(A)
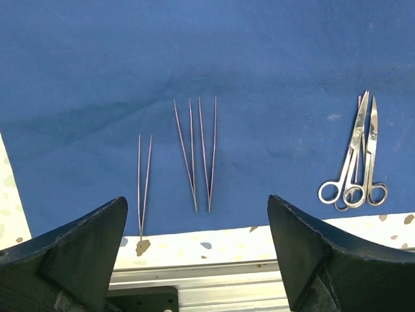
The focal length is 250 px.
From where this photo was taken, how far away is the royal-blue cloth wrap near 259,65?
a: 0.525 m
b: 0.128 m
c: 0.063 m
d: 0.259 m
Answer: d
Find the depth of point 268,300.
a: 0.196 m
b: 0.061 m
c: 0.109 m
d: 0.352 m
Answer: d
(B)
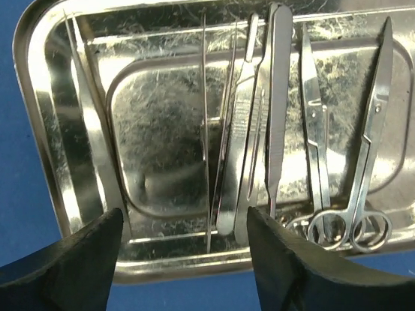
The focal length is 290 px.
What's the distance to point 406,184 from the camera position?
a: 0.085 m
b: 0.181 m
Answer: b
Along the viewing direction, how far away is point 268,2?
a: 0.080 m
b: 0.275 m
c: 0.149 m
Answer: c
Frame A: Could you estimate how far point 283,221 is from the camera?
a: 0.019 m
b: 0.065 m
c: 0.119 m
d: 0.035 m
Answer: c
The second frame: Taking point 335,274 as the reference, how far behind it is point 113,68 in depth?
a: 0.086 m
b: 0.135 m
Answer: a
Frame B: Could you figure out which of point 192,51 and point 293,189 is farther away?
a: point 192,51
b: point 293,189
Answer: b
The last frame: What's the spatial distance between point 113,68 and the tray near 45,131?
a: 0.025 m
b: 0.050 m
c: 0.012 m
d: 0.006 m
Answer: b
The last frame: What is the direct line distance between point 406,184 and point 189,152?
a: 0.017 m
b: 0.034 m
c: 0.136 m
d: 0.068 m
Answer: c
